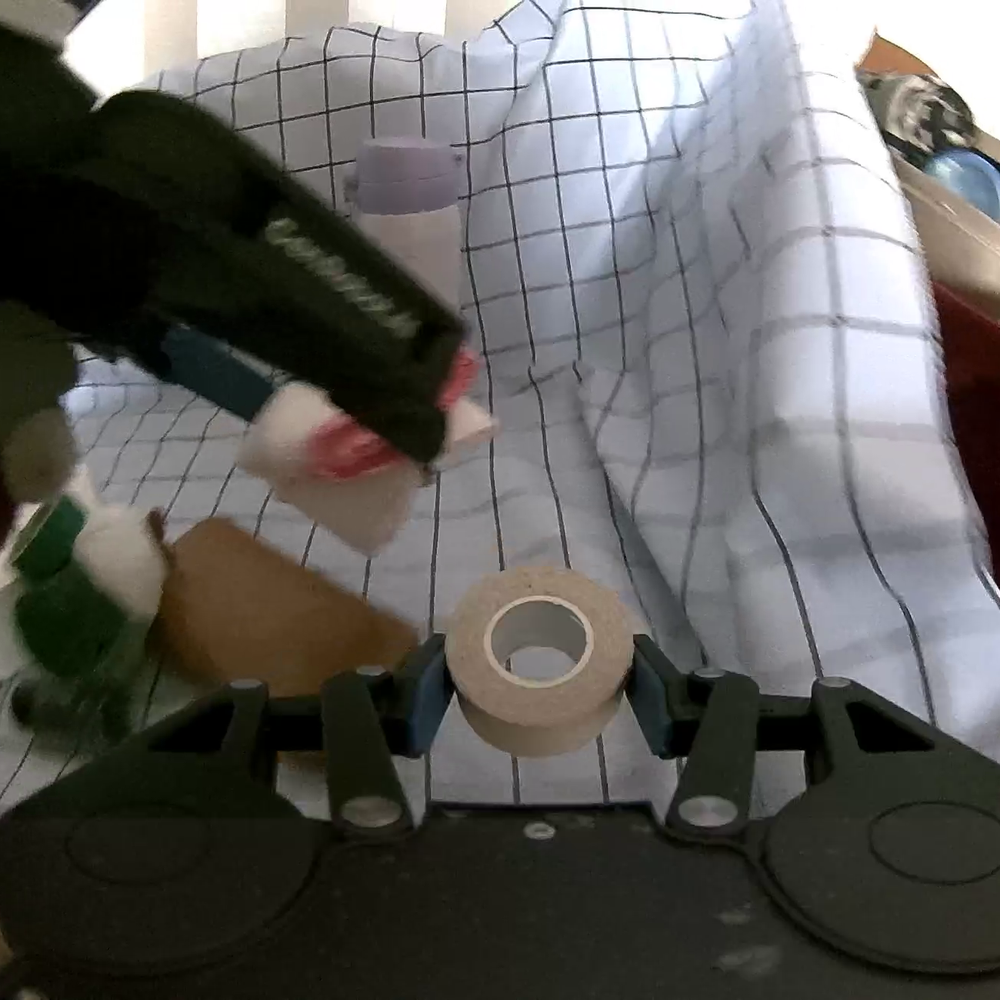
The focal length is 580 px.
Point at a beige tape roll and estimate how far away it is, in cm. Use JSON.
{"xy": [535, 605], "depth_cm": 12.8}
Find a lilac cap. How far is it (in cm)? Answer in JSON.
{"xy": [406, 175], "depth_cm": 26.2}
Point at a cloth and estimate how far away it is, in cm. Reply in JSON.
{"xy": [697, 300], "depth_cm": 30.1}
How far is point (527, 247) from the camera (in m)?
0.36
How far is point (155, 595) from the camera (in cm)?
20.4
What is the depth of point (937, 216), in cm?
18.7
